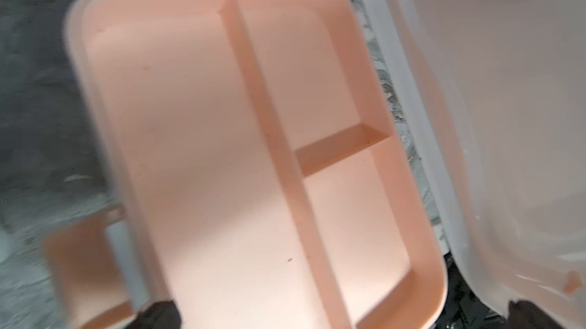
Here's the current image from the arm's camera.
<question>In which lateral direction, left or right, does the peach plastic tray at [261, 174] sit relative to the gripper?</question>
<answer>Left.</answer>
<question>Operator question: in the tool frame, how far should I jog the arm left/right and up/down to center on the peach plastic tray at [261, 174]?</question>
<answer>Move the gripper 4.7 centimetres left and 2.2 centimetres down.</answer>
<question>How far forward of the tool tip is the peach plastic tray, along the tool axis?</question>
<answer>10.2 centimetres or so.</answer>
